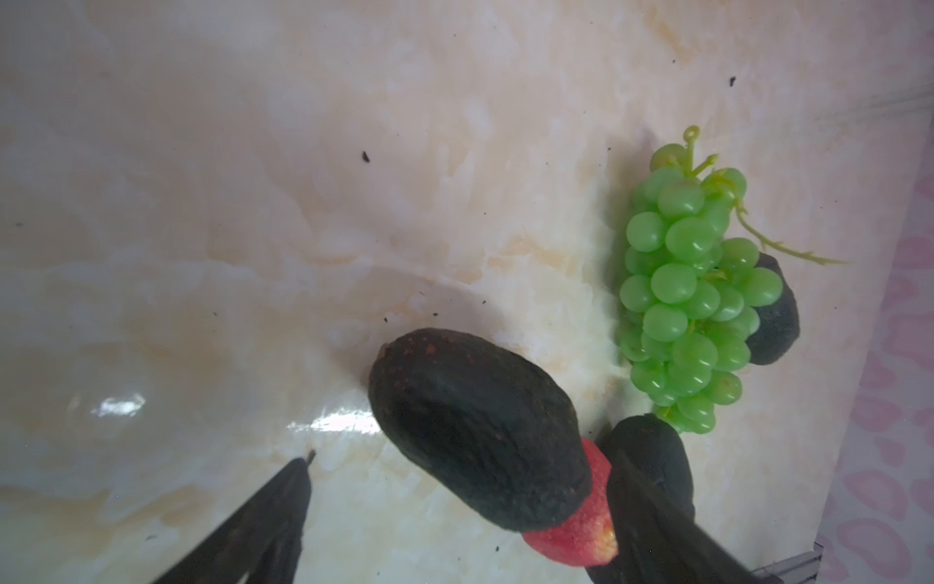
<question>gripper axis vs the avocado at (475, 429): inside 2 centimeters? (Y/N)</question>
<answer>Y</answer>
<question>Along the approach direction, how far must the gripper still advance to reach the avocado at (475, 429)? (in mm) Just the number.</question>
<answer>11</answer>
